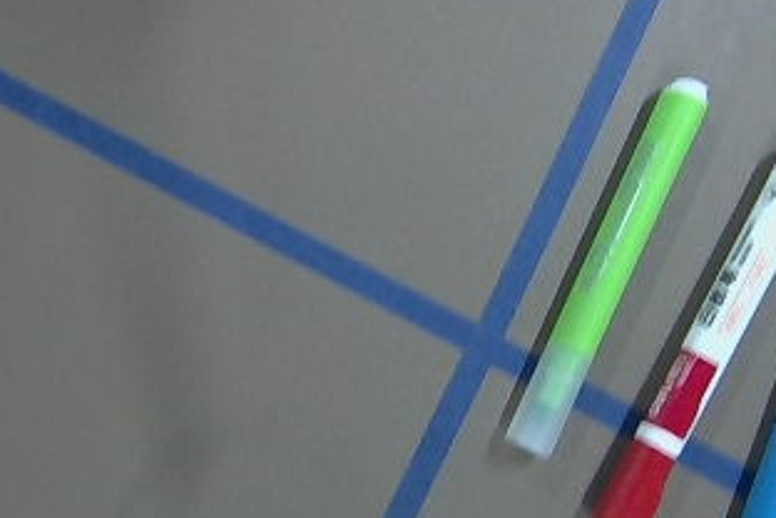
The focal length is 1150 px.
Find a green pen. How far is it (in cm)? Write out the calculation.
Pixel: (650, 173)
Edge pixels: (524, 450), (693, 81)
Size in pixels = √((693 - 524)² + (450 - 81)²) = 406 px
Real size ≈ 13.5 cm
Distance = focal length × real size / size in pixels = 1150 × 13.5 / 406 = 38.2 cm
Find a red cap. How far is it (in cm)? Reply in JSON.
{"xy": [635, 491], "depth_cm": 37.4}
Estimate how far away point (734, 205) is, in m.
0.396
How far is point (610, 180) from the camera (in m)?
0.393
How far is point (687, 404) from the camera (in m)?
0.376
